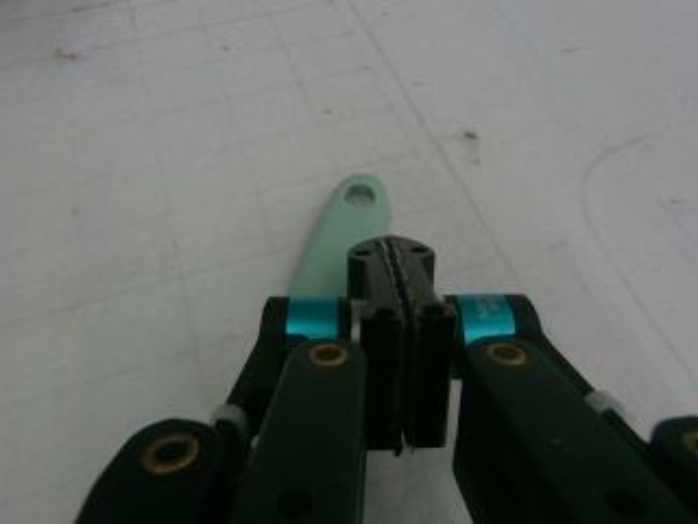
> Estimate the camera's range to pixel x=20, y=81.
~15.2cm
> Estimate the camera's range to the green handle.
~11.2cm
